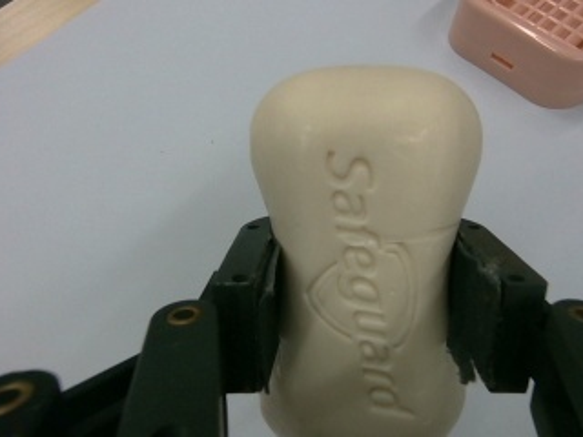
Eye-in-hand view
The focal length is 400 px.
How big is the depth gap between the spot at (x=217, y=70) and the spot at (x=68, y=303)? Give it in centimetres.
4.8 cm.
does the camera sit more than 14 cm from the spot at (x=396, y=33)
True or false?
True.
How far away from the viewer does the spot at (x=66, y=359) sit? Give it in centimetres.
19.1 cm.
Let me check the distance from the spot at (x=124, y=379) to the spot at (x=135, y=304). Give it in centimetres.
13.6 cm.
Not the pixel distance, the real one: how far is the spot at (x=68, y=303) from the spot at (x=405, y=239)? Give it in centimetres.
18.4 cm.
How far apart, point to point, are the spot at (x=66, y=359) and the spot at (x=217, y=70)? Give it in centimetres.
17.7 cm.
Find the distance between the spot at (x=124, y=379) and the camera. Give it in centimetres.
6.9 cm.
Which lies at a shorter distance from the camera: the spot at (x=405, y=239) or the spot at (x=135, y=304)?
The spot at (x=405, y=239).
